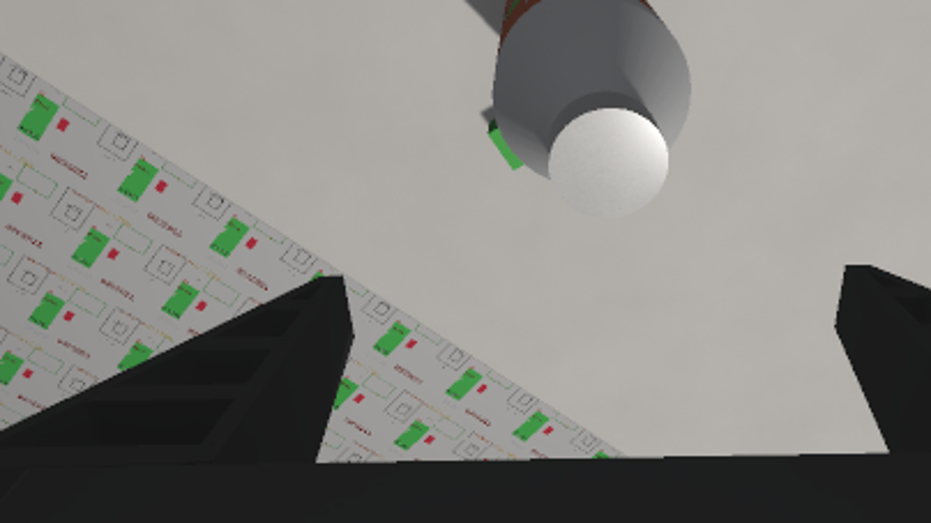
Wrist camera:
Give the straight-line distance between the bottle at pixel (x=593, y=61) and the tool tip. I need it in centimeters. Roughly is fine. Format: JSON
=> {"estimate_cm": 9}
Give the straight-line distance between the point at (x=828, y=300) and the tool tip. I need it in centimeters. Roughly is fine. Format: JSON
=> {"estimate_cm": 33}
